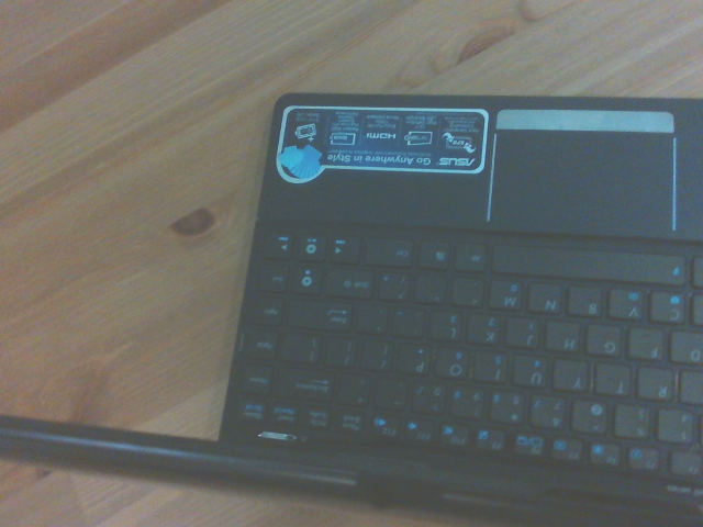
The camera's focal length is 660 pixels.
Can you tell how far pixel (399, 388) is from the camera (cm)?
31.8 centimetres.

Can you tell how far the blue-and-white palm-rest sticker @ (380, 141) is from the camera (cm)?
34.7 centimetres.

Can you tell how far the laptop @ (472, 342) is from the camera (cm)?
31.6 centimetres.

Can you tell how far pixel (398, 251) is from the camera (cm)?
33.2 centimetres.

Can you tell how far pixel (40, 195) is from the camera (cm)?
39.0 centimetres.

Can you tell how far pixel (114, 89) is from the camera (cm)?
39.4 centimetres.

